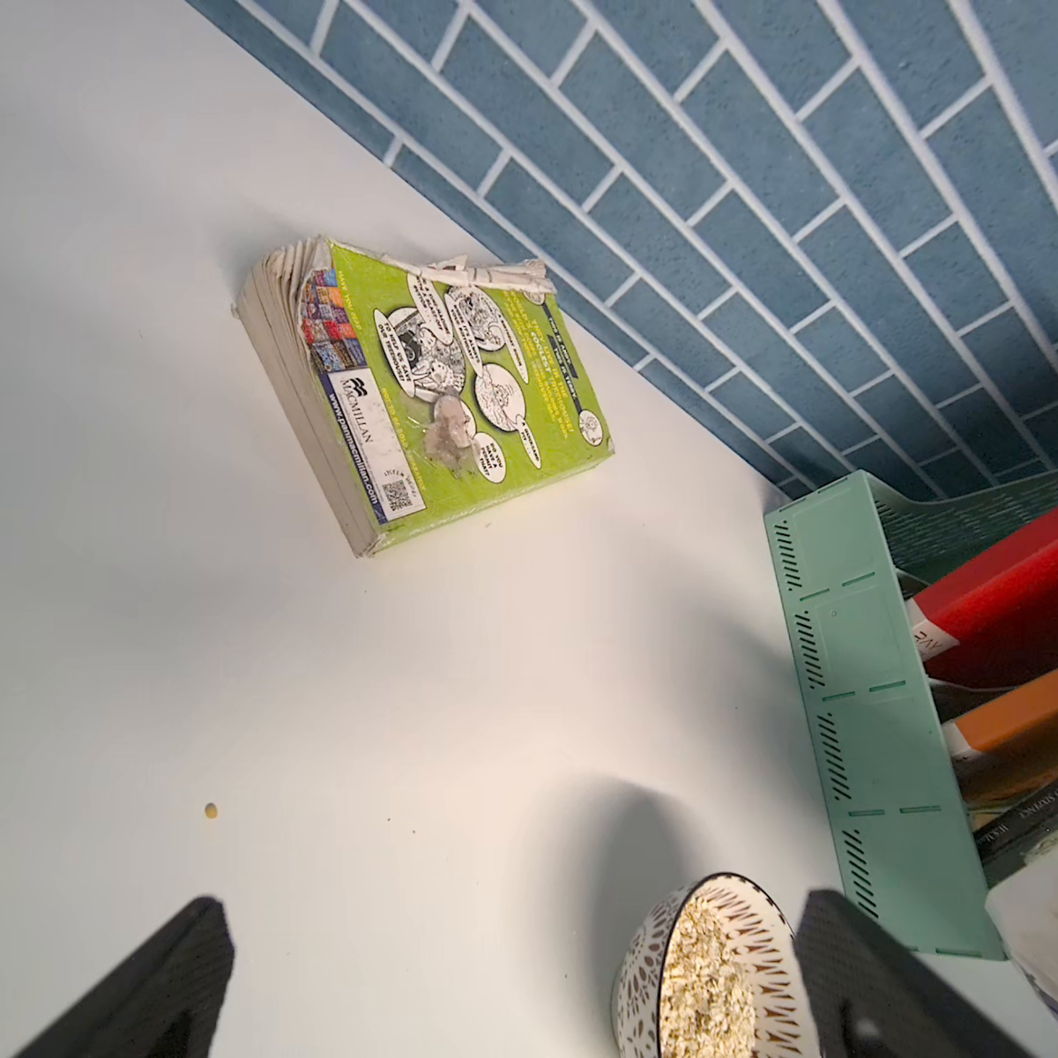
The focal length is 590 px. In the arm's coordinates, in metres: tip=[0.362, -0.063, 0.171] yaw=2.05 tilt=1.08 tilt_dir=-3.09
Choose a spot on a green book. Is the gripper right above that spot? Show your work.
Green book: at (436, 394)
Going straight down, the gripper lands at: (244, 894)
Error right in the image ≈ 0.039 m
Error up in the image ≈ 0.199 m
Image right, in the arm's axes = (cos(yaw), sin(yaw)) = (cos(2.05), sin(2.05)) = (-0.461, 0.887)
Image up, in the arm's axes = (-sin(yaw), cos(yaw)) = (-0.887, -0.461)
Move = error right × image right + error up × image up = 0.039 × (-0.461, 0.887) + 0.199 × (-0.887, -0.461) = (-0.194, -0.057) m
Target = tip + move = (0.362, -0.063) + (-0.194, -0.057) = (0.168, -0.120) m
Length of the move = √((-0.194)² + (-0.057)²) = 0.202 m
Lined up (within 0.02 m)? 0.202 ≥ 0.02, so no
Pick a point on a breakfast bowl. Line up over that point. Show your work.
Breakfast bowl: at (706, 979)
Going straight down, the gripper lands at: (244, 894)
Error right in the image ≈ 0.207 m
Error up in the image ≈ -0.035 m
Image right, in the arm's axes = (cos(yaw), sin(yaw)) = (cos(2.05), sin(2.05)) = (-0.461, 0.887)
Image up, in the arm's axes = (-sin(yaw), cos(yaw)) = (-0.887, -0.461)
Move = error right × image right + error up × image up = 0.207 × (-0.461, 0.887) + (-0.035) × (-0.887, -0.461) = (-0.064, 0.200) m
Target = tip + move = (0.362, -0.063) + (-0.064, 0.200) = (0.298, 0.137) m
Length of the move = √((-0.064)² + 0.200²) = 0.210 m
Lined up before the move (within 0.02 m)? 0.210 ≥ 0.02, so no
